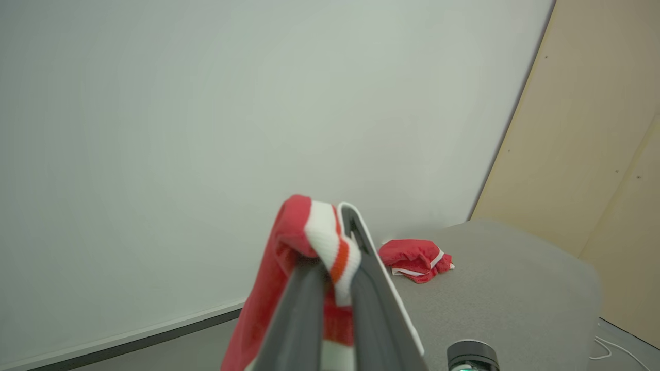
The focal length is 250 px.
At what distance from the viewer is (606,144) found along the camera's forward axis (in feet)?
2.927

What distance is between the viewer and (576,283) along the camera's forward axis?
2.364ft

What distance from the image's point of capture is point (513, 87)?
49.57 inches

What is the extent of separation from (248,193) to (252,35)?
0.380 metres

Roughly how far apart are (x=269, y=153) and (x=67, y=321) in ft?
2.003

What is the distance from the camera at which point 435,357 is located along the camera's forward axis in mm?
457

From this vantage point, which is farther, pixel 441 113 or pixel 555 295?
pixel 441 113

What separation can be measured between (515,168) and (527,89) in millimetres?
360

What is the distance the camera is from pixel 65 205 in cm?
46.9

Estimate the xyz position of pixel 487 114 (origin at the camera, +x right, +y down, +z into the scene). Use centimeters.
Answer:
(77.7, -40.4, 123.4)

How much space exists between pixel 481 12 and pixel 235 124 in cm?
98.6

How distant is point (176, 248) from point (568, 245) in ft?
4.674

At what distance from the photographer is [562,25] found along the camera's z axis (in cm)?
98.2

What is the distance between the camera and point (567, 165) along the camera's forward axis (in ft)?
3.289

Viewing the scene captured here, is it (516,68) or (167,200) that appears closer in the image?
(167,200)

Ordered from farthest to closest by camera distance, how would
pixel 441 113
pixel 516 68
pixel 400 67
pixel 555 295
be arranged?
pixel 516 68
pixel 441 113
pixel 400 67
pixel 555 295

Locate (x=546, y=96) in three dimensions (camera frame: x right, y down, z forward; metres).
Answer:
(0.931, -0.432, 1.055)

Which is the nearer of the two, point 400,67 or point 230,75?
point 230,75

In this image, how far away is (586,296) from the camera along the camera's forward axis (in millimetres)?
668

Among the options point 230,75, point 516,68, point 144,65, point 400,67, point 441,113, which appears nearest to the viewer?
point 144,65

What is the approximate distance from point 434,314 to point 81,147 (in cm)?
78.8

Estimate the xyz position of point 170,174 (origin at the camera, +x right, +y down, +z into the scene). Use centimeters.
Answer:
(-36.3, -4.7, 56.2)

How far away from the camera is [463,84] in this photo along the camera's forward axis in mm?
1028
